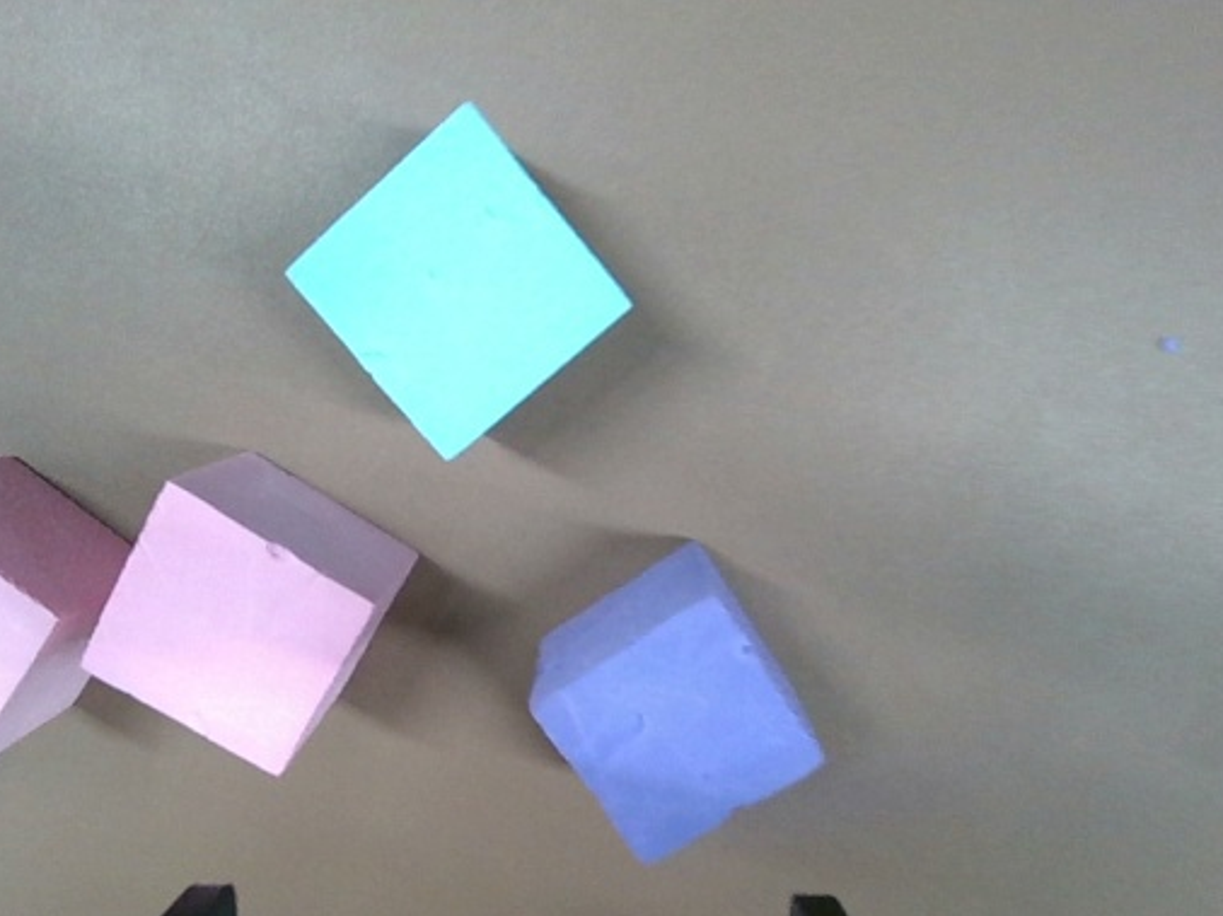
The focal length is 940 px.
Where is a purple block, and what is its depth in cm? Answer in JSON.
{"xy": [675, 697], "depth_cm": 25.3}
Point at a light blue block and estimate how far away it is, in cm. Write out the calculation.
Pixel: (460, 279)
Edges: (374, 185), (544, 383)
Size in pixels = sqrt((544 - 374)^2 + (383 - 185)^2) = 261 px
Physical size ≈ 6.0 cm
Depth = focal length * physical size / size in pixels = 940 * 6.0 / 261 = 21.6 cm
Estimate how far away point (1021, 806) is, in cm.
32.0
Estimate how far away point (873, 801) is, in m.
0.32
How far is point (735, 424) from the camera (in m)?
0.29
